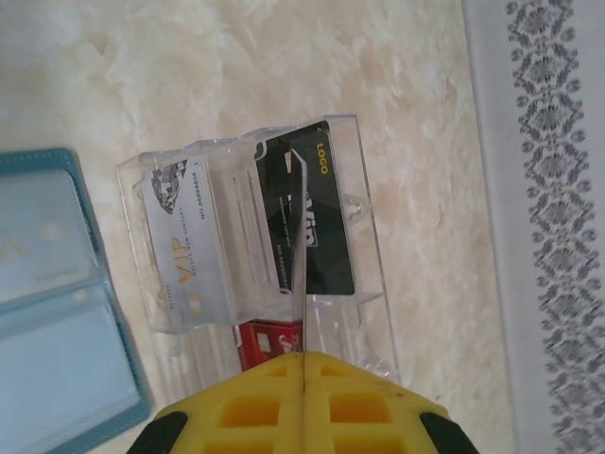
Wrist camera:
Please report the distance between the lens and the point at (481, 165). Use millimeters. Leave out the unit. 485
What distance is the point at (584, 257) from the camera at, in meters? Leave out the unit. 0.449
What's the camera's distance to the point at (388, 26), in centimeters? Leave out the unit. 38.0
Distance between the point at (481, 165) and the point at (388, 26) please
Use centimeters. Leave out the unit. 21.9
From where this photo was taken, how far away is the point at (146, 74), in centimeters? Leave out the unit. 22.8
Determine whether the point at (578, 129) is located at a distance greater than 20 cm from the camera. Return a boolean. true
